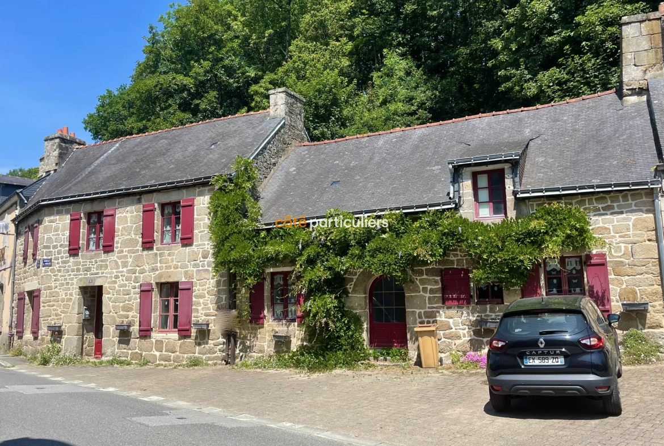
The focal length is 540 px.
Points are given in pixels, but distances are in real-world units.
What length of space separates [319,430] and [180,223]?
376 inches

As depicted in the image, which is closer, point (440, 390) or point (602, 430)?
point (602, 430)

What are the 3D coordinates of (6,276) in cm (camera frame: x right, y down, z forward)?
(-1279, 212, 2109)

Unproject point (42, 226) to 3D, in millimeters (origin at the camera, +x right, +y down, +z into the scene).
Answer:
(-9218, 126, 17078)

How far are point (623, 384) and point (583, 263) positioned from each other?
3.23m

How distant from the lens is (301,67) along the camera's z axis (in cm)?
2692

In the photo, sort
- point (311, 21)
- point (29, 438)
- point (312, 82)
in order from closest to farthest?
point (29, 438) → point (312, 82) → point (311, 21)

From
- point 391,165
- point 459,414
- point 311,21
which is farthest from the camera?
point 311,21

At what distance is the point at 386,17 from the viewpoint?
2972 cm

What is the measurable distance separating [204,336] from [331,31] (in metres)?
21.7

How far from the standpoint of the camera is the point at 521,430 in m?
6.39

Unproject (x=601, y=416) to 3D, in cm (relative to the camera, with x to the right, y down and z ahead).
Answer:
(339, 243, 673)

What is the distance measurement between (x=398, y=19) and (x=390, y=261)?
71.9 feet

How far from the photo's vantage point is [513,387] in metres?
6.60

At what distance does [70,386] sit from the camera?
1088 cm

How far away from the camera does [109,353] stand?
15.2 m

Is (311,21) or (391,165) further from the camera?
(311,21)

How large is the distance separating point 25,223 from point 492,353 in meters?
18.0

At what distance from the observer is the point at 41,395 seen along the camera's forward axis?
9227mm

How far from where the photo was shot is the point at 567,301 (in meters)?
7.11

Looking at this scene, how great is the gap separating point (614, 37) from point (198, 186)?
1495 cm

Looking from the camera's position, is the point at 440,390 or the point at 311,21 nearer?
the point at 440,390

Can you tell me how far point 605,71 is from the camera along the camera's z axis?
18.8m
